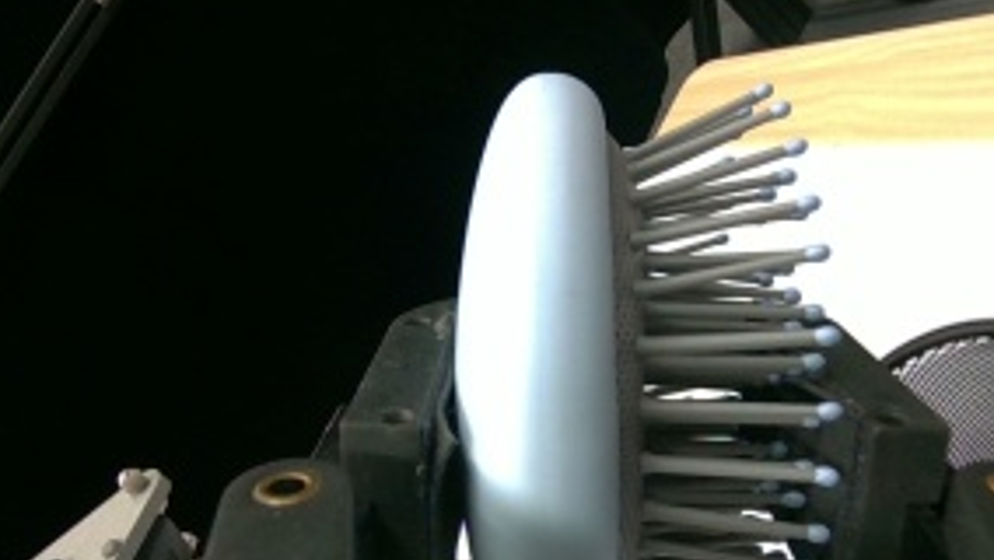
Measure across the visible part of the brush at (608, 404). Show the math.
Real size ≈ 4.1 cm
Edges: (456, 404), (838, 404)
Size in the image = 838 − 456 = 382 px
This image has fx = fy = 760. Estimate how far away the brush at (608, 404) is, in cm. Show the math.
Depth = focal length × real size ÷ size in the image = 760 × 4.1 ÷ 382 = 8.2 cm
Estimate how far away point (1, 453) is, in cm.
94.8
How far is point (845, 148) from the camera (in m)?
0.43
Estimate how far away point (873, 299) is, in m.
0.37
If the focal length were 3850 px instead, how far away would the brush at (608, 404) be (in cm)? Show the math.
Depth = focal length × real size ÷ size in the image = 3850 × 4.1 ÷ 382 = 41.3 cm
